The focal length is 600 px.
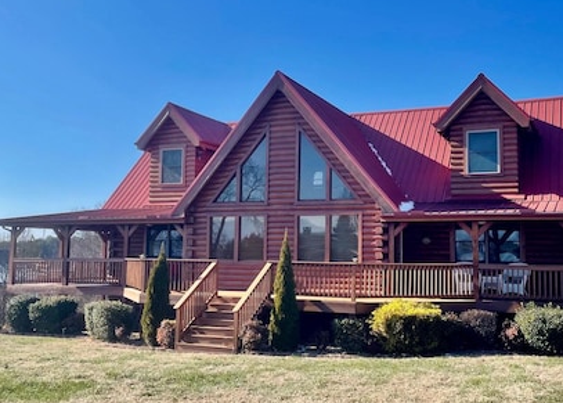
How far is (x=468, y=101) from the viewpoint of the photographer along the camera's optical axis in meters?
17.8

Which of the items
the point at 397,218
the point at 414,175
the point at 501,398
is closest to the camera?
the point at 501,398

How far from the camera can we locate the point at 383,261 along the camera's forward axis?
16.8 metres

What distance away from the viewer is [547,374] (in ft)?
34.2

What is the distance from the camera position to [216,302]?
16.9 metres

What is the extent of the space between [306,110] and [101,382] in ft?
31.9

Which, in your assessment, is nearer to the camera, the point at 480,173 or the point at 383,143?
the point at 480,173

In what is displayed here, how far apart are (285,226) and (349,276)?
267 centimetres

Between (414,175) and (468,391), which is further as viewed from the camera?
(414,175)

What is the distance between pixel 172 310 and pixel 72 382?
5909 mm

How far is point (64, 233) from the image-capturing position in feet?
71.3

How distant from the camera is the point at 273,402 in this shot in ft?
29.5

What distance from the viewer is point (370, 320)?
14.2 m

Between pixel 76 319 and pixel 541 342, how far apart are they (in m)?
13.6

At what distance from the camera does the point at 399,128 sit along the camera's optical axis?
73.4ft

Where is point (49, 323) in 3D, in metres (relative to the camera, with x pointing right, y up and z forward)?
(-7.21, -3.78, 19.06)

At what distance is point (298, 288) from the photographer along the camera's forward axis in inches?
651

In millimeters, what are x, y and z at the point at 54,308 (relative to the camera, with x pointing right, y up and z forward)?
(-7060, -3317, 19114)

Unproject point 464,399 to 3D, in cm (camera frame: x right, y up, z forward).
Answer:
(269, -290, 879)

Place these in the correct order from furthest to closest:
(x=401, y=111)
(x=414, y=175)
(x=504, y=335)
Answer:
(x=401, y=111)
(x=414, y=175)
(x=504, y=335)

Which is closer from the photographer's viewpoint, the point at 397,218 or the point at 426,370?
the point at 426,370

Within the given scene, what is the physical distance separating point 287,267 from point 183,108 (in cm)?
956

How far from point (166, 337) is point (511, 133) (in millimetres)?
11474
